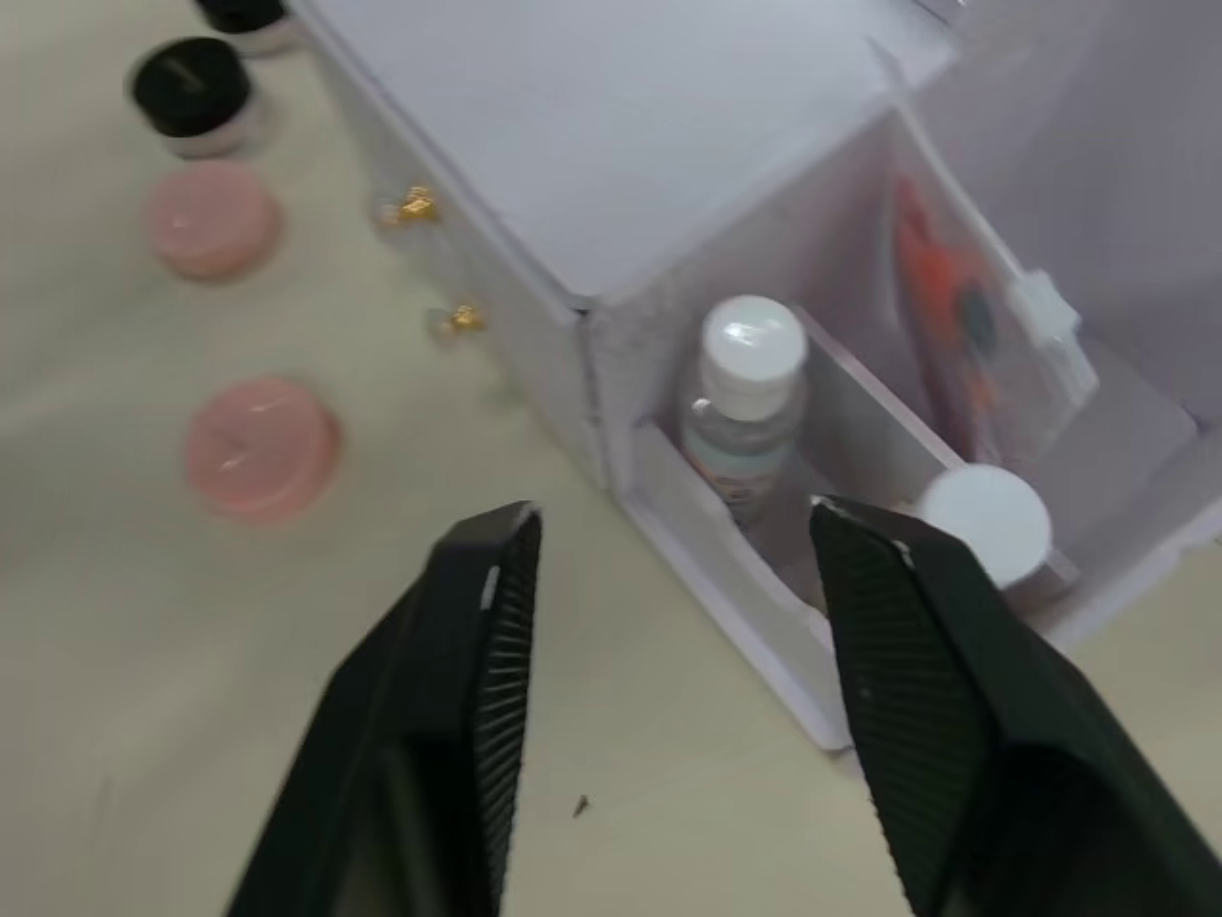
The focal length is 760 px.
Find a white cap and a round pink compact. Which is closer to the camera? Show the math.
White cap: at (753, 358), depth ≈ 17.5 cm
Round pink compact: at (264, 438), depth ≈ 28.6 cm
Depths: 17.5 < 28.6
Answer: white cap
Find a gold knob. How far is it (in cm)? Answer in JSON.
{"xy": [417, 209], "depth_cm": 21.9}
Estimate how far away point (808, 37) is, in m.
0.204
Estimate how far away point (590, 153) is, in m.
0.193
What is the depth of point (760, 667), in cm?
24.3
